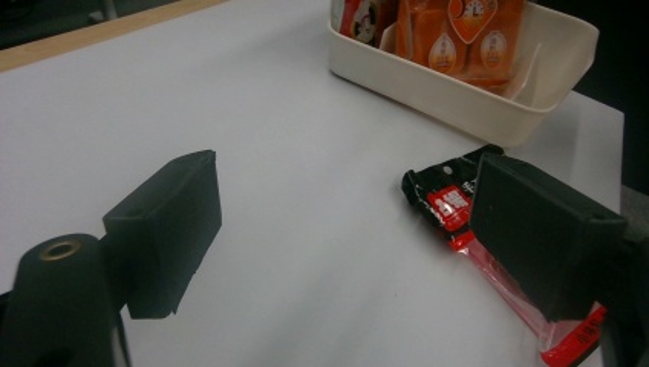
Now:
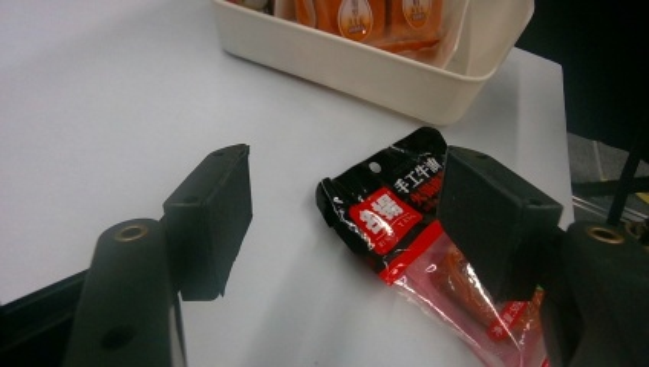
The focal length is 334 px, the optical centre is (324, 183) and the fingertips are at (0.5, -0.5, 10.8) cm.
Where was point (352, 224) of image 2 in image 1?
[429, 205]
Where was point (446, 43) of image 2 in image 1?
[514, 83]
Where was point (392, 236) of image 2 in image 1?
[458, 220]
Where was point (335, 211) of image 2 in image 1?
[417, 194]
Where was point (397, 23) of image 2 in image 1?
[474, 63]
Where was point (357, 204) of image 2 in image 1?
[433, 193]
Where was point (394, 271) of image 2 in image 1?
[458, 243]
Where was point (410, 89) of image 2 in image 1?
[481, 114]
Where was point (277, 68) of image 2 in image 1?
[373, 89]
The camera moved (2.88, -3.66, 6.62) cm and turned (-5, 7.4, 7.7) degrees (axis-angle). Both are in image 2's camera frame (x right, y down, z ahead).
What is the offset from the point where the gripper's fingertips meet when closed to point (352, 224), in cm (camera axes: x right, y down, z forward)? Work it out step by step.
Match in image 1: (429, 205)
Lens distortion: small
With the camera's turn undone = (429, 205) rotated by (5, -7.4, -7.7) degrees = (383, 165)
Disparity in y = 165 - 224 = -59 px
Pixels from centre = 165 - 183 = -18 px
Depth = (focal length * move down - pixels from centre * move ahead) / disparity = (334 * (-3.66) - (-18) * 6.62) / (-59) = (-1222.44 - (-119.16)) / (-59) = -1103.28 / (-59) = 18.7 cm
Right of the camera = (x - centre x) * depth / focal length = (352 - 324) * 18.7 / 334 = 1.6 cm
Down from the camera = (y - centre y) * depth / focal length = (224 - 183) * 18.7 / 334 = 2.3 cm
Offset = (right, down, depth) - fingertips = (1.6, 2.3, 18.7) - (0.5, -0.5, 10.8) = (1.1, 2.8, 7.9) cm
If I closed now, would that point be between the fingertips? no
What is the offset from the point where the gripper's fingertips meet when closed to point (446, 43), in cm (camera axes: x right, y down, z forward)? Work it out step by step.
Match in image 1: (514, 83)
Lens distortion: small
With the camera's turn undone = (514, 83) rotated by (5, -7.4, -7.7) degrees = (450, 36)
Disparity in y = 36 - 43 = -7 px, too small to triangulate
Depth: about 30.5 cm
Right of the camera: about 11.2 cm
Down from the camera: about -13.0 cm
Offset = (right, down, depth) - fingertips = (11.2, -13.0, 30.5) - (0.5, -0.5, 10.8) = (10.7, -12.5, 19.7) cm
If I closed now, would that point be between the fingertips? no
